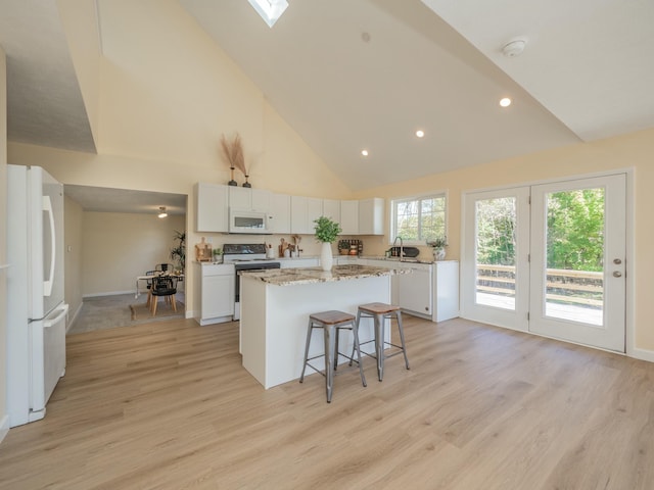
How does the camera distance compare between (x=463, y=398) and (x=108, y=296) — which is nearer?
(x=463, y=398)

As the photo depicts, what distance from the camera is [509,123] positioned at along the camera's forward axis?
12.0 ft

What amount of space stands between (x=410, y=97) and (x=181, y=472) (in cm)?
438

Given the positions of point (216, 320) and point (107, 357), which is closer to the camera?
point (107, 357)

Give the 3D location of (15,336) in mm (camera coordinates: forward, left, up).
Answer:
(1993, 2107, -619)

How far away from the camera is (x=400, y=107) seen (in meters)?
4.14

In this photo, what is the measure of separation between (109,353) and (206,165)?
122 inches

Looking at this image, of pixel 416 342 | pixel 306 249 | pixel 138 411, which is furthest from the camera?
pixel 306 249

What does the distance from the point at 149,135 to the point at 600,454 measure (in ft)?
19.2

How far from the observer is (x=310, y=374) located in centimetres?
280

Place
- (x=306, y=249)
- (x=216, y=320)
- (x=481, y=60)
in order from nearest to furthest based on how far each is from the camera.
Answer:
1. (x=481, y=60)
2. (x=216, y=320)
3. (x=306, y=249)

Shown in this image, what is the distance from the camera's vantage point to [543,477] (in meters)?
1.60

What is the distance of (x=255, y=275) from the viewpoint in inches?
103

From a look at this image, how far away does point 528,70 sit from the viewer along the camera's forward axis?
7.92 feet

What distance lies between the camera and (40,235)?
205 cm

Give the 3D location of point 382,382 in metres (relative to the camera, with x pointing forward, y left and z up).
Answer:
(2.65, -0.50, -1.24)

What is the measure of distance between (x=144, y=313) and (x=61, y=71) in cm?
399

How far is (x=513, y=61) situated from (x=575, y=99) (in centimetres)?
94

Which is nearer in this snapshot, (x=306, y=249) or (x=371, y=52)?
(x=371, y=52)

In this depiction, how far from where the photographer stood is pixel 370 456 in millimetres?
1739

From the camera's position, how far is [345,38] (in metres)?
3.58

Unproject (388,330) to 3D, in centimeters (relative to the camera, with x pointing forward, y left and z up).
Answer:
(355, -75, -103)

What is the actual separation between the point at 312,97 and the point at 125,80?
107 inches
